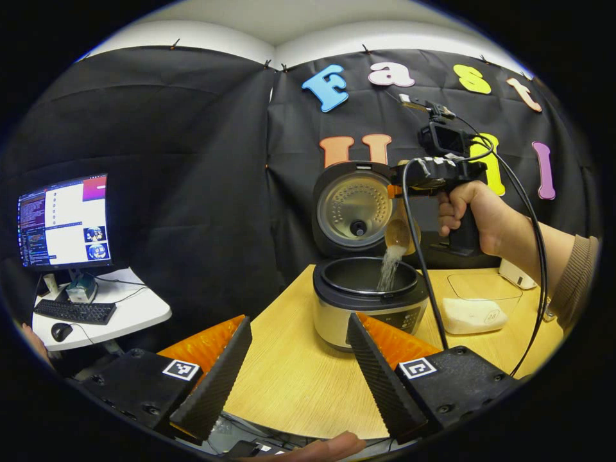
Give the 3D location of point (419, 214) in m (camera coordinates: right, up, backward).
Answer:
(0.417, 0.070, -0.675)

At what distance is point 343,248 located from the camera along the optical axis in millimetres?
453

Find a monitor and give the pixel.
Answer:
(64, 221)

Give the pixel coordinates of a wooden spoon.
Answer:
(398, 232)

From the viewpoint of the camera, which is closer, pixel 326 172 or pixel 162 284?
pixel 326 172

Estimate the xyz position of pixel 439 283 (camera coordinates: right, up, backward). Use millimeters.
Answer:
(443, -197, -558)

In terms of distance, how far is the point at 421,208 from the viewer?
670 millimetres

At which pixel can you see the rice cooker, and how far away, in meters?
(369,298), 0.286 meters

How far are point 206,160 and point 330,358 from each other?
0.890m

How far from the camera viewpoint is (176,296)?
71.7 centimetres

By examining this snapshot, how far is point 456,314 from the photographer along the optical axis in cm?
30.4

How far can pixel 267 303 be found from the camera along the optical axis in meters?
1.003

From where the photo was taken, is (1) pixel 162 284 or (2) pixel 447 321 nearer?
(2) pixel 447 321

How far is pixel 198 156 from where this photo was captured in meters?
0.721

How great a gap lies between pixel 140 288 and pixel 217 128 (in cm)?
80.0

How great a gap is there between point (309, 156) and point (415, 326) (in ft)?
2.710

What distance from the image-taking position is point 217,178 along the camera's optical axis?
2.599 ft

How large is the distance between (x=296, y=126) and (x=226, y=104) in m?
0.381

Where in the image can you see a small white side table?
[138, 310]

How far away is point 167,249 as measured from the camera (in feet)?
2.297
